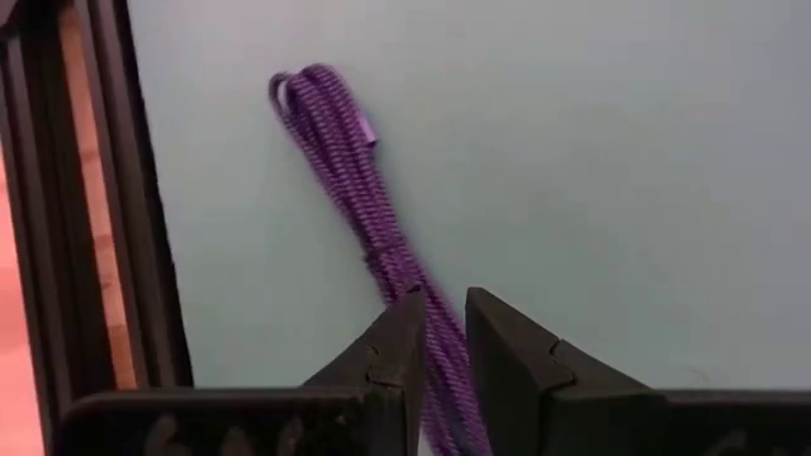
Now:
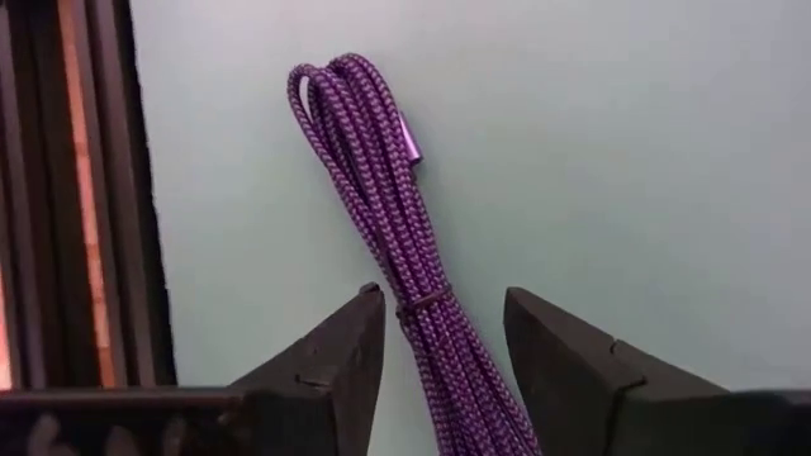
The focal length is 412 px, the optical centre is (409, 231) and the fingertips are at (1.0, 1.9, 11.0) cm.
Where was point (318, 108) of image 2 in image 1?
[294, 106]
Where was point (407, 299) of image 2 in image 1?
[371, 246]
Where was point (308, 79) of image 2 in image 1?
[285, 84]
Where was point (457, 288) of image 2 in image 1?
[409, 237]
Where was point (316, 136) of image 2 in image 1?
[293, 127]
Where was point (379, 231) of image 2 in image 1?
[346, 197]
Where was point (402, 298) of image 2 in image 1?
[367, 247]
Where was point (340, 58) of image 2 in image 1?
[312, 65]
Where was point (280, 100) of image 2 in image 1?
[263, 100]
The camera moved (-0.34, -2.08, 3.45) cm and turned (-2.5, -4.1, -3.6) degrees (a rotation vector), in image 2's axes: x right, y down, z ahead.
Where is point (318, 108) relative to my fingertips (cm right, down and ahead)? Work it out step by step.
Match in image 1: (294, 106)
Lens distortion: small
Corrected for the turn = (294, 106) rotated by (2.5, 4.1, 3.6) degrees = (332, 82)
Disparity in y = 82 - 108 = -26 px
Pixels from centre = 82 - 231 = -149 px
Depth = (focal length * move down - pixels from centre * move ahead) / disparity = (412 * (-2.08) - (-149) * 3.45) / (-26) = (-856.96 - (-514.05)) / (-26) = -342.91 / (-26) = 13.2 cm
Right of the camera = (x - centre x) * depth / focal length = (318 - 409) * 13.2 / 412 = -2.9 cm
Down from the camera = (y - centre y) * depth / focal length = (108 - 231) * 13.2 / 412 = -3.9 cm
Offset = (right, down, depth) - fingertips = (-2.9, -3.9, 13.2) - (1.0, 1.9, 11.0) = (-3.9, -5.8, 2.2) cm
Would the fingertips close on that exact spot? no
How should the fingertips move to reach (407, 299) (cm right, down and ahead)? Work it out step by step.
Match in image 1: (371, 246)
Lens distortion: small
Corrected for the turn = (371, 246) rotated by (2.5, 4.1, 3.6) degrees = (400, 227)
Disparity in y = 227 - 299 = -72 px
Pixels from centre = 227 - 231 = -4 px
Depth = (focal length * move down - pixels from centre * move ahead) / disparity = (412 * (-2.08) - (-4) * 3.45) / (-72) = (-856.96 - (-13.8)) / (-72) = -843.16 / (-72) = 11.7 cm
Right of the camera = (x - centre x) * depth / focal length = (407 - 409) * 11.7 / 412 = -0.1 cm
Down from the camera = (y - centre y) * depth / focal length = (299 - 231) * 11.7 / 412 = 1.9 cm
Offset = (right, down, depth) - fingertips = (-0.1, 1.9, 11.7) - (1.0, 1.9, 11.0) = (-1.1, 0.0, 0.7) cm
Would the fingertips close on that exact spot? maybe
